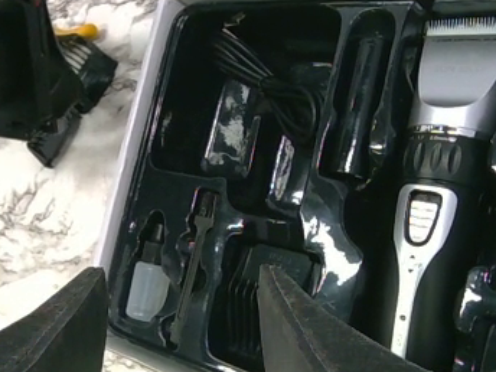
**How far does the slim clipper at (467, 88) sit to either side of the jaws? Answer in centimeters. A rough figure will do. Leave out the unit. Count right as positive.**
+12

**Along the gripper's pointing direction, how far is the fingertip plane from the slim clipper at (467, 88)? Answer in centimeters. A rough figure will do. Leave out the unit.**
11

